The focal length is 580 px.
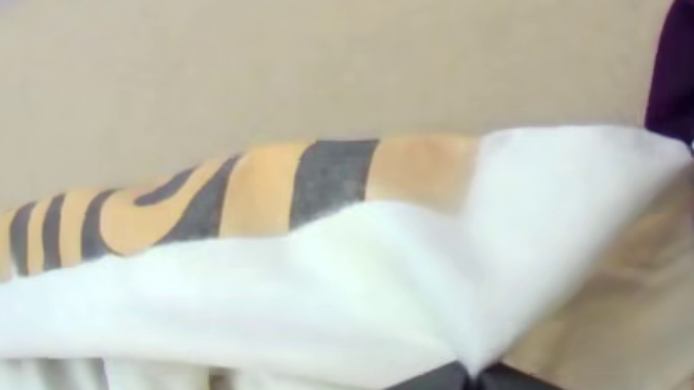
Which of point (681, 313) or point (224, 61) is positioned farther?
point (224, 61)

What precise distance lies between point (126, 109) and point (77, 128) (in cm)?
4.7

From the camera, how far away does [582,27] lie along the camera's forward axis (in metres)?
0.207

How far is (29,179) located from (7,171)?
0.041 metres

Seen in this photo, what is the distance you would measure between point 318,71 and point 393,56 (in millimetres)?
36

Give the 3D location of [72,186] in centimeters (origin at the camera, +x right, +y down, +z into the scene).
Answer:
(-16.3, -0.6, 31.2)

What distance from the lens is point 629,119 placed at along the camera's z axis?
185mm

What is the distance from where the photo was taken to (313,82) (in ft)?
0.837

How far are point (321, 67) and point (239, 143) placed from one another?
0.164 ft

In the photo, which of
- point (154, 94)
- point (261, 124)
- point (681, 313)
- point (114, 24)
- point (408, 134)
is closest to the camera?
point (681, 313)

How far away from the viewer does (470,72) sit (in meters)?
0.221

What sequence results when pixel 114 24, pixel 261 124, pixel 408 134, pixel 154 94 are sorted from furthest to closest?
pixel 114 24 > pixel 154 94 > pixel 261 124 > pixel 408 134

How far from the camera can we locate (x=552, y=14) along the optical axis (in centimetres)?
21.6

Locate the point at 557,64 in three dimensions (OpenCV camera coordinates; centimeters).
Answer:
(7.9, -5.1, 20.6)

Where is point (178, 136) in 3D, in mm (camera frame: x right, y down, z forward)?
(-87, -30, 283)

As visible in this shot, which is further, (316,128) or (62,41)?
(62,41)

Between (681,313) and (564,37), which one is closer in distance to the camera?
(681,313)

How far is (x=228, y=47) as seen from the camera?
294mm

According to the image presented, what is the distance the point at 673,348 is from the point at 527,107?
0.104 meters

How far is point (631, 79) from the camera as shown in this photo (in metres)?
0.190

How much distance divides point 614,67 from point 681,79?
0.051 m

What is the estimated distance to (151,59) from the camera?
323 mm

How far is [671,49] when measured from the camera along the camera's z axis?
0.144 meters
